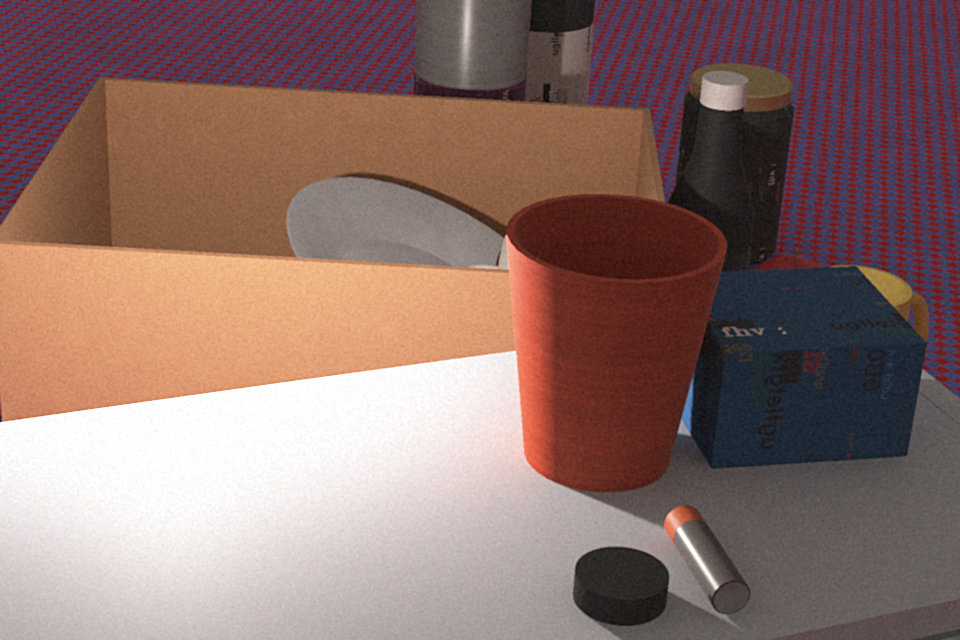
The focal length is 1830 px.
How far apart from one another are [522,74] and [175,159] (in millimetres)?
274

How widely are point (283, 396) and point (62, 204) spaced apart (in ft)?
1.658

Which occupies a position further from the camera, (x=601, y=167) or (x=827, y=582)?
(x=601, y=167)

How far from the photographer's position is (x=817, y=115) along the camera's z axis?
184.9cm

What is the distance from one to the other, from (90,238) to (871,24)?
115.2 cm

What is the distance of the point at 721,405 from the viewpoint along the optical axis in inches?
28.19

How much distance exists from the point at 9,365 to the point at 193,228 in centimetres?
30.3

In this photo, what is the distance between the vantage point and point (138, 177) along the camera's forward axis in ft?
4.465

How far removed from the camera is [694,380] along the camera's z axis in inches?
29.29

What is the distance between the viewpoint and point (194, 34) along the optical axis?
1.985 m

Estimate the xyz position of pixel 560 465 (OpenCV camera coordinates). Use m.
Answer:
(0.031, 0.056, 0.708)

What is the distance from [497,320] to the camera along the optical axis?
1076 millimetres

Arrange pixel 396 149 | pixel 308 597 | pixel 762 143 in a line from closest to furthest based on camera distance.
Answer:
pixel 308 597
pixel 396 149
pixel 762 143

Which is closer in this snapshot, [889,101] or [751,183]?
[751,183]

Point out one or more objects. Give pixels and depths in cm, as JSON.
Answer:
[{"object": "box", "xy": [803, 370], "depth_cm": 71.7}, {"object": "cup", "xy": [608, 332], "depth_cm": 66.8}]

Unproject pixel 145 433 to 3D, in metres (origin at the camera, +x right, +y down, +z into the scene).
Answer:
(-0.134, 0.045, 0.732)

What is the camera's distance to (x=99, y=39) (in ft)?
6.407

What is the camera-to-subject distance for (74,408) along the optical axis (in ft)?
3.641
